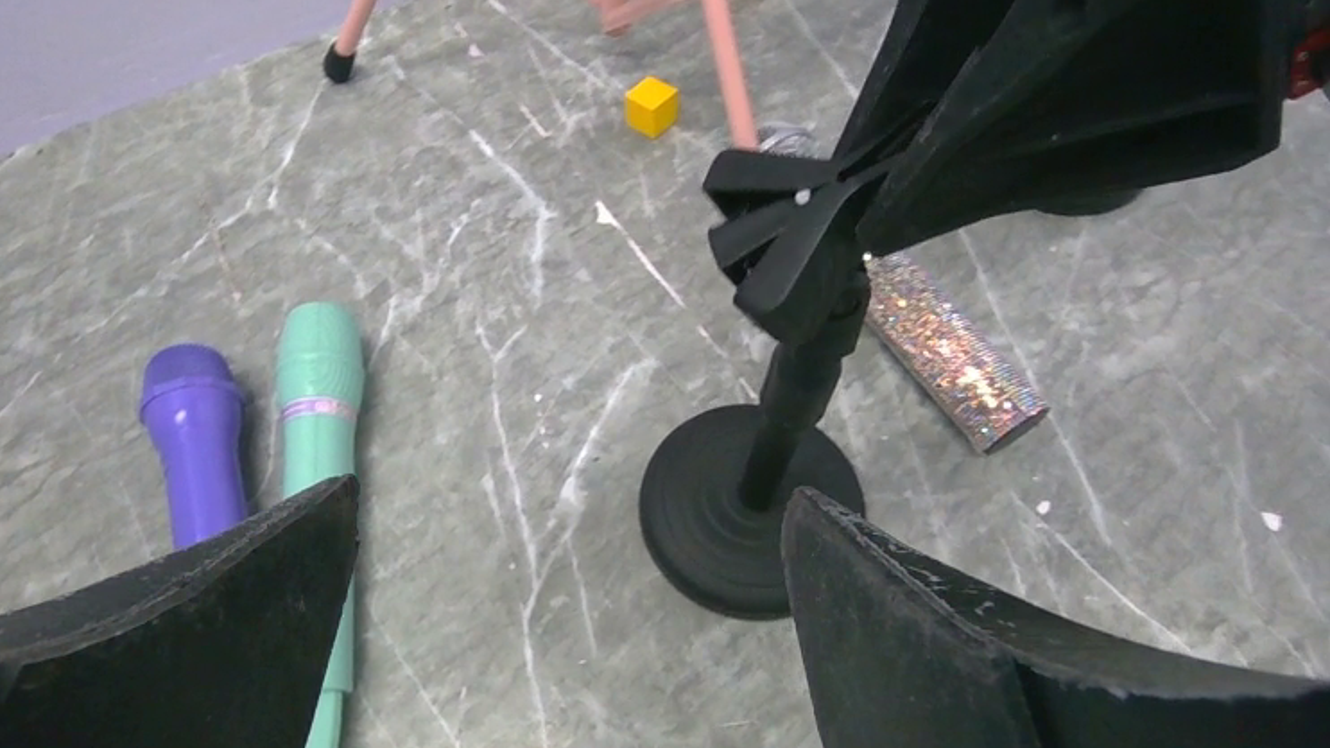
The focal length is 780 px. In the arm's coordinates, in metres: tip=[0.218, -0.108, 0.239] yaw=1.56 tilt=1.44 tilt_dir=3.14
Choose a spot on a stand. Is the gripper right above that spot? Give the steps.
Stand: pixel (689, 510)
Where the gripper would land: (609, 717)
Gap right in the image ~ 0.038 m
Gap up in the image ~ 0.090 m
Image right, in the arm's axes = (cos(yaw), sin(yaw)) = (cos(1.56), sin(1.56)) = (0.011, 1.000)
Image up, in the arm's axes = (-sin(yaw), cos(yaw)) = (-1.000, 0.011)
Move = gap right * image right + gap up * image up = 0.038 * (0.011, 1.000) + 0.090 * (-1.000, 0.011) = (-0.090, 0.039) m
Target = tip + move = (0.218, -0.108) + (-0.090, 0.039) = (0.128, -0.069) m
Distance to move = sqrt((-0.090)**2 + 0.039**2) = 0.098 m
Lined up (within 0.02 m)? 0.098 >= 0.02, so no
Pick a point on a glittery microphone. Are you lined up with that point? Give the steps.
Glittery microphone: pixel (947, 356)
Where the gripper would land: (609, 717)
Gap right in the image ~ 0.170 m
Gap up in the image ~ 0.166 m
Image right, in the arm's axes = (cos(yaw), sin(yaw)) = (cos(1.56), sin(1.56)) = (0.011, 1.000)
Image up, in the arm's axes = (-sin(yaw), cos(yaw)) = (-1.000, 0.011)
Move = gap right * image right + gap up * image up = 0.170 * (0.011, 1.000) + 0.166 * (-1.000, 0.011) = (-0.164, 0.172) m
Target = tip + move = (0.218, -0.108) + (-0.164, 0.172) = (0.054, 0.064) m
Distance to move = sqrt((-0.164)**2 + 0.172**2) = 0.238 m
Lined up (within 0.02 m)? 0.238 >= 0.02, so no
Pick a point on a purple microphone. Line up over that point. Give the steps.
Purple microphone: pixel (192, 397)
Where the gripper would land: (609, 717)
Gap right in the image ~ -0.209 m
Gap up in the image ~ 0.141 m
Image right, in the arm's axes = (cos(yaw), sin(yaw)) = (cos(1.56), sin(1.56)) = (0.011, 1.000)
Image up, in the arm's axes = (-sin(yaw), cos(yaw)) = (-1.000, 0.011)
Move = gap right * image right + gap up * image up = -0.209 * (0.011, 1.000) + 0.141 * (-1.000, 0.011) = (-0.143, -0.207) m
Target = tip + move = (0.218, -0.108) + (-0.143, -0.207) = (0.075, -0.315) m
Distance to move = sqrt((-0.143)**2 + (-0.207)**2) = 0.252 m
Lined up before the move (within 0.02 m)? 0.252 >= 0.02, so no
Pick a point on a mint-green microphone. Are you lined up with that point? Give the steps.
Mint-green microphone: pixel (319, 366)
Where the gripper would land: (609, 717)
Gap right in the image ~ -0.148 m
Gap up in the image ~ 0.159 m
Image right, in the arm's axes = (cos(yaw), sin(yaw)) = (cos(1.56), sin(1.56)) = (0.011, 1.000)
Image up, in the arm's axes = (-sin(yaw), cos(yaw)) = (-1.000, 0.011)
Move = gap right * image right + gap up * image up = -0.148 * (0.011, 1.000) + 0.159 * (-1.000, 0.011) = (-0.161, -0.146) m
Target = tip + move = (0.218, -0.108) + (-0.161, -0.146) = (0.057, -0.254) m
Distance to move = sqrt((-0.161)**2 + (-0.146)**2) = 0.217 m
Lined up (within 0.02 m)? 0.217 >= 0.02, so no
